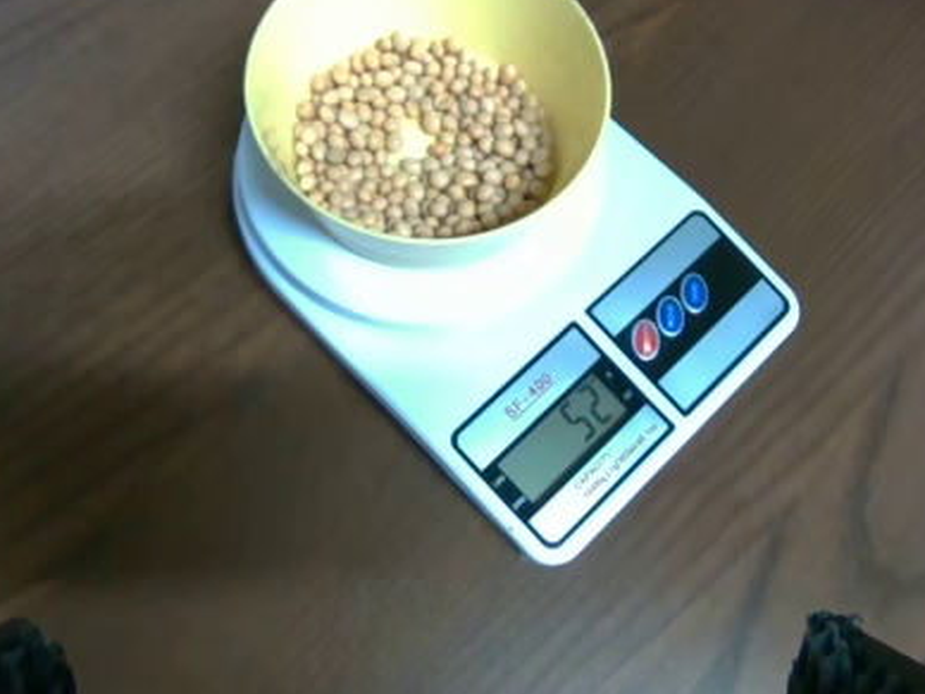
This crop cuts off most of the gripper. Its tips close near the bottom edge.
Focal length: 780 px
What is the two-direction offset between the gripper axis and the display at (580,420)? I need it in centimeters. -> right: 5.4 cm, down: 6.1 cm
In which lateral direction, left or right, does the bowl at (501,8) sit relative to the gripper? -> right
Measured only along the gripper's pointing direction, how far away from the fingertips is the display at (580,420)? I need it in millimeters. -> 183 mm
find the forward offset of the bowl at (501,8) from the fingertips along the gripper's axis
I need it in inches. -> 9.7 in
